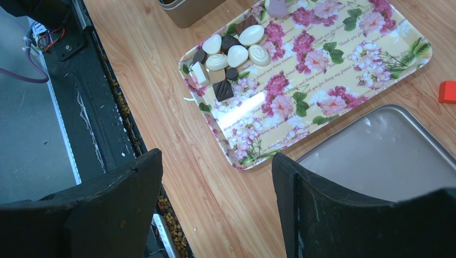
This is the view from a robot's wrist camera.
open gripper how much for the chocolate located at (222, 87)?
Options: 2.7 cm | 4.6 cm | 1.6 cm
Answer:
2.7 cm
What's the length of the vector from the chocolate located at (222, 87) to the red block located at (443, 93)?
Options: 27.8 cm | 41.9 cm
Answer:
27.8 cm
